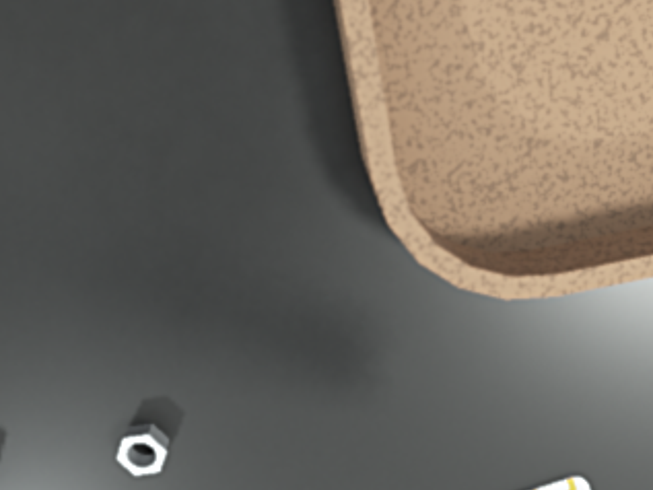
Q1. Which would the camera see as farther away: the point at column 52, row 348 or the point at column 398, row 200?
A1. point at column 52, row 348

Q2. Could you check if the point at column 299, row 383 is closer to the camera than 200 millimetres? (yes/no)
A2. yes

Q3. With the point at column 441, row 130 as zero, what's the depth of the point at column 305, row 429 (millimeters)? Just the number.
A3. 22

Q4. Let me know the depth of the point at column 573, row 435. Use millimeters. Just the number.
A4. 161

Q5. camera to the nut at pixel column 139, row 460 distance pls
Use millimeters. Just the number.
A5. 156

Q6. What's the camera's distance to the point at column 79, row 458 (millimeters)? Just the number.
A6. 158

Q7. What's the straight distance from the point at column 305, row 429 over to the nut at pixel column 139, row 460 (millimeters)? Just the number.
A7. 38

Q8. How far is the point at column 79, row 458 away from the point at column 441, row 130 (millimeters)? Just the number.
A8. 106

